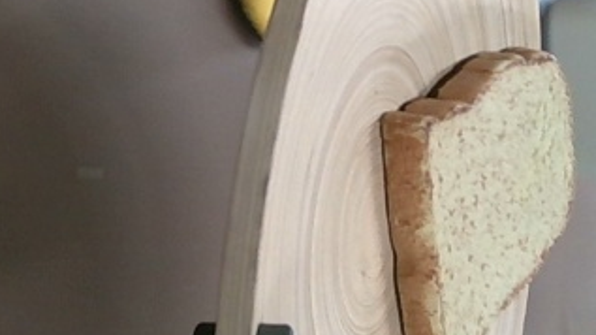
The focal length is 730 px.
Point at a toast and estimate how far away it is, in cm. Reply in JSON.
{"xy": [491, 206], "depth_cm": 30.2}
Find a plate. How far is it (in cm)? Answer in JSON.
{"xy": [412, 15], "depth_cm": 26.7}
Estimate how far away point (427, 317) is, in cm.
27.8
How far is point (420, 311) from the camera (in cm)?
27.8
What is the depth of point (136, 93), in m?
0.389
